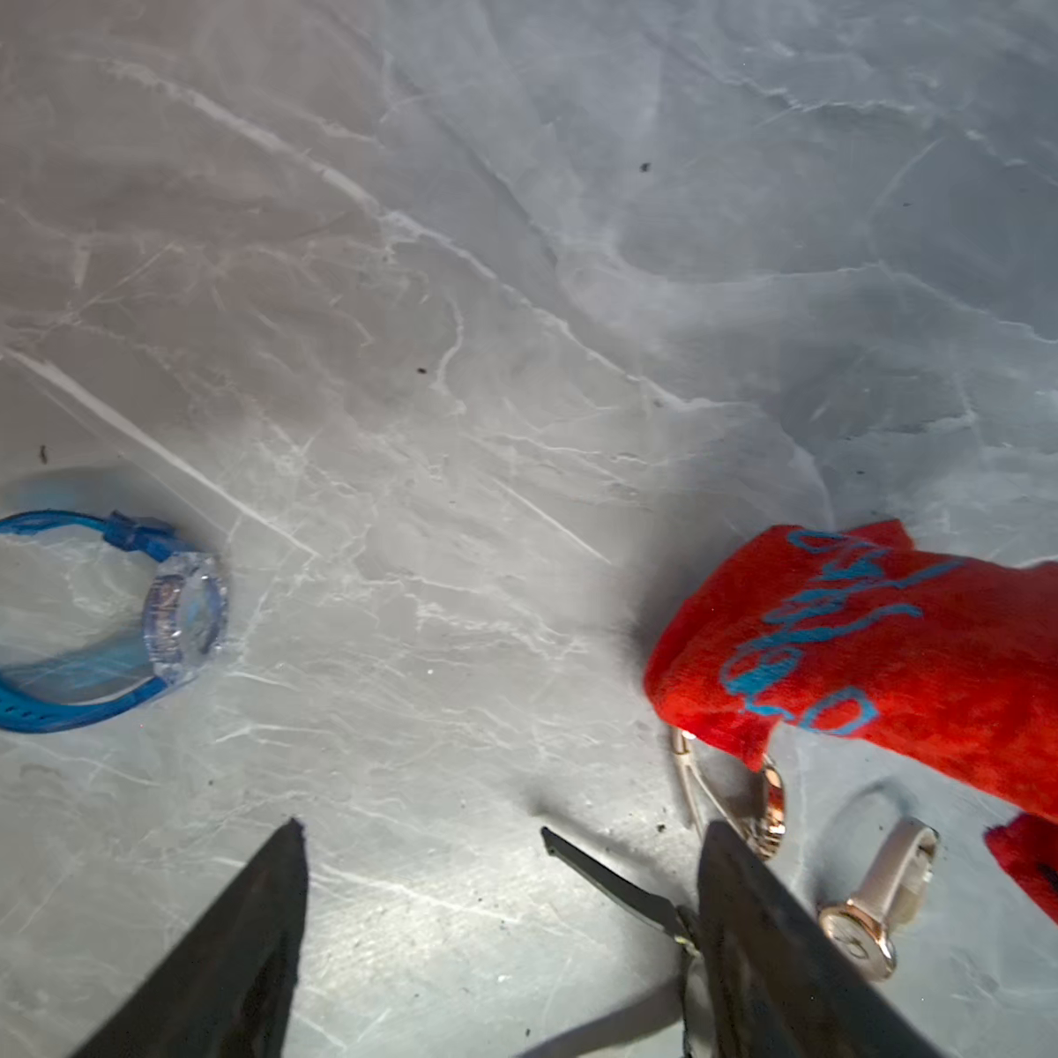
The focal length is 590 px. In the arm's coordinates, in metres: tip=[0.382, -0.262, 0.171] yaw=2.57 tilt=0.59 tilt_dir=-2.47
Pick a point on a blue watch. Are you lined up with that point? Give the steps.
Blue watch: at (187, 618)
Going straight down, the gripper lands at: (431, 683)
Gap right in the image ≈ -0.087 m
Gap up in the image ≈ 0.028 m
Image right, in the arm's axes = (cos(yaw), sin(yaw)) = (cos(2.57), sin(2.57)) = (-0.841, 0.541)
Image up, in the arm's axes = (-sin(yaw), cos(yaw)) = (-0.541, -0.841)
Move = gap right × image right + gap up × image up = -0.087 × (-0.841, 0.541) + 0.028 × (-0.541, -0.841) = (0.058, -0.071) m
New position = tip + move = (0.382, -0.262) + (0.058, -0.071) = (0.440, -0.333) m
Length of the move = √(0.058² + (-0.071)²) = 0.092 m
Lined up (within 0.02 m)? 0.092 ≥ 0.02, so no
